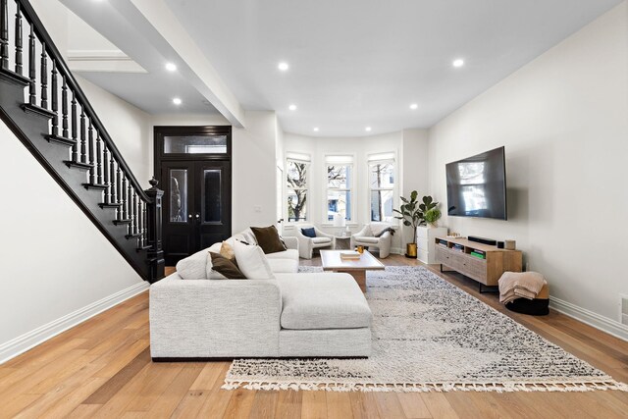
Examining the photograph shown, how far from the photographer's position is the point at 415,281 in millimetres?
4625

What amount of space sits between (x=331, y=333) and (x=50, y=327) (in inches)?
93.9

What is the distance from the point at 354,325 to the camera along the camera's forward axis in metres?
2.25

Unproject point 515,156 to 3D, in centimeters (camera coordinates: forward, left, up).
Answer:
(409, -255, 67)

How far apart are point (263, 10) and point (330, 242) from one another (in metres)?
5.04

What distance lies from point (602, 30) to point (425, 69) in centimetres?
165

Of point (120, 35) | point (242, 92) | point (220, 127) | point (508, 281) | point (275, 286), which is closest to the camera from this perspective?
point (275, 286)

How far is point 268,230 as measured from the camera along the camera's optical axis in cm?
486

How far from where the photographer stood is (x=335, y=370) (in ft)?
6.93

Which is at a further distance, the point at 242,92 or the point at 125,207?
the point at 242,92

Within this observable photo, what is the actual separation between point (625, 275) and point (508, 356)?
4.59 feet

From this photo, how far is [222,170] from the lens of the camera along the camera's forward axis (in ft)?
19.5

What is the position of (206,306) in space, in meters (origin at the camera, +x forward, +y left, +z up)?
(2.26, 0.75, -0.68)

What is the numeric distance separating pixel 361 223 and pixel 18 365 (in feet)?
21.7

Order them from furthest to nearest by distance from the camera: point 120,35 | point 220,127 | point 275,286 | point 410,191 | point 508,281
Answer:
point 410,191, point 220,127, point 508,281, point 120,35, point 275,286

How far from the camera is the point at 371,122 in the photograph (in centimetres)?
657

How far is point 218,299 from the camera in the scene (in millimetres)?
2262

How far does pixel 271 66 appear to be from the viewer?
393cm

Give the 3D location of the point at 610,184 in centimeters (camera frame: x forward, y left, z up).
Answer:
(284, -260, 22)

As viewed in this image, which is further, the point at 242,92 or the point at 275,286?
the point at 242,92

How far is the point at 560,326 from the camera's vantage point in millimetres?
2980

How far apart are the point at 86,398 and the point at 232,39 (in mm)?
3194

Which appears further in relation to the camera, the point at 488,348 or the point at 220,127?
the point at 220,127
